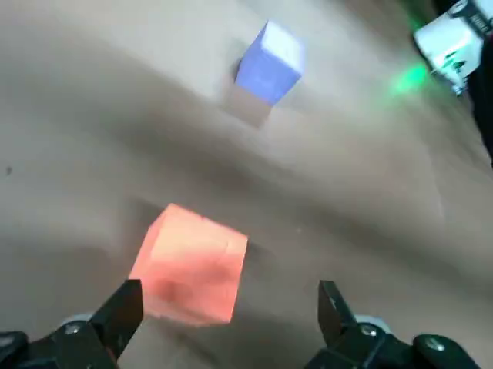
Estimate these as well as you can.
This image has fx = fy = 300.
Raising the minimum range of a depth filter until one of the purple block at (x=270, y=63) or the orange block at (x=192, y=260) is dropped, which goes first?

The orange block.

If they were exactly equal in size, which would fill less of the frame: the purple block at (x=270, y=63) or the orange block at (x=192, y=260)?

The purple block.

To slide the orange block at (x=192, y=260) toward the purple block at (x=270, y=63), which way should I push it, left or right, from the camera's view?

Right.

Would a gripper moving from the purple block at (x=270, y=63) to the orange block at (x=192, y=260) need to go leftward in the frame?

Yes.

